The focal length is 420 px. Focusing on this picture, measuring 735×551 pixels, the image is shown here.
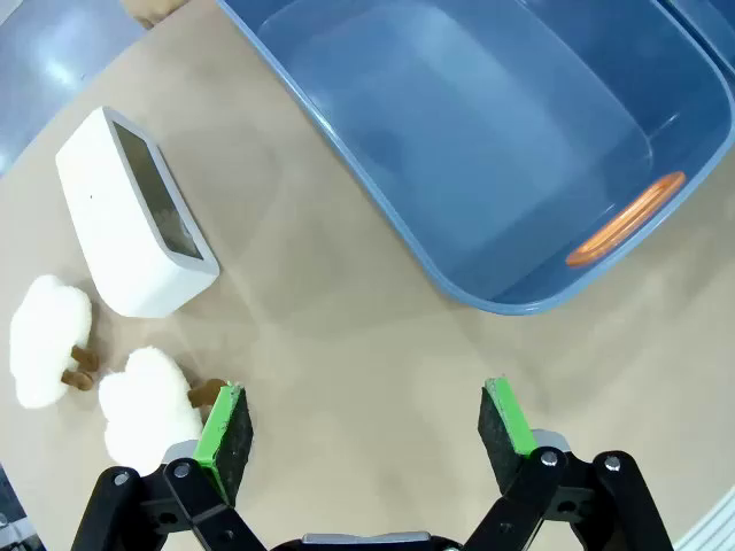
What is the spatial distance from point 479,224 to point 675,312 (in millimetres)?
150

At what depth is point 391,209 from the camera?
0.151 meters

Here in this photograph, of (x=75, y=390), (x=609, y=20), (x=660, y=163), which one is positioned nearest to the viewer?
(x=609, y=20)

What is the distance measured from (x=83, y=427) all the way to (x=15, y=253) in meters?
0.176

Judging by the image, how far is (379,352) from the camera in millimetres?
242

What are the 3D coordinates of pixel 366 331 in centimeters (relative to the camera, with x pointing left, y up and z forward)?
(0.0, -2.9, 24.4)

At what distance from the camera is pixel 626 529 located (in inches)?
2.63

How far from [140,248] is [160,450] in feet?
0.403

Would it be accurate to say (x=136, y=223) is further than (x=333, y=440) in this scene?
No

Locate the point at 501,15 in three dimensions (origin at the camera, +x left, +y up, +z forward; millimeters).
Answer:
(-98, 195, 250)

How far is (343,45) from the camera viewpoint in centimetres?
26.0

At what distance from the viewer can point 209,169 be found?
0.267m

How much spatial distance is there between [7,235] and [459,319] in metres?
0.408

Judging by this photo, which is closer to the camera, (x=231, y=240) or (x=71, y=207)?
(x=71, y=207)

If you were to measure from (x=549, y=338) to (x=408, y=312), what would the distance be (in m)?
0.087

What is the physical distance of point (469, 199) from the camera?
24.1 cm

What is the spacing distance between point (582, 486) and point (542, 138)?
217 mm

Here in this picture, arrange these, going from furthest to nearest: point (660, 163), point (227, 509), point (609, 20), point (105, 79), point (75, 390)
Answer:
point (105, 79), point (75, 390), point (660, 163), point (609, 20), point (227, 509)

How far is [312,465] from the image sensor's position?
0.784ft

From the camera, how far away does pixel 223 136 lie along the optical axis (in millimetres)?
269

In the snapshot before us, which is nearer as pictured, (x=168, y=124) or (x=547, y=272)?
(x=547, y=272)

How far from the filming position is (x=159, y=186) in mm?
234

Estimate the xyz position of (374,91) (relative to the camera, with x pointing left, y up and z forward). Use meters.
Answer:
(-0.005, 0.125, 0.253)
